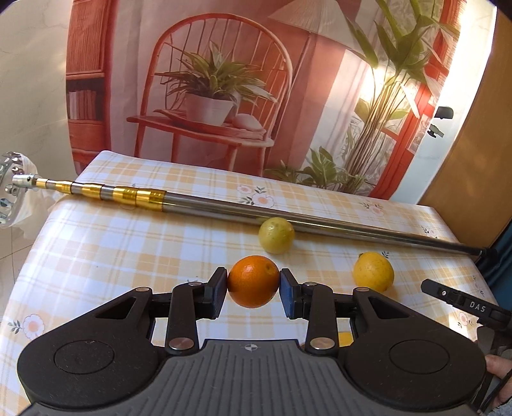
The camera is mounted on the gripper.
The greenish-yellow lemon at pixel (276, 235) narrower than 7 centimetres? (yes/no)

Yes

To reach the greenish-yellow lemon at pixel (276, 235), which way would the brighter yellow lemon at pixel (373, 272) need to slide across the image, right or left?

Left

The orange at pixel (253, 281) is the destination. Which way should the brighter yellow lemon at pixel (373, 272) be pushed: left or right?

Left

Would carrying the orange at pixel (253, 281) to the brighter yellow lemon at pixel (373, 272) move it farther from the camera or closer to the camera?

Farther

which direction in depth does the orange at pixel (253, 281) travel to get to the greenish-yellow lemon at pixel (276, 235): farther from the camera or closer to it?

Farther

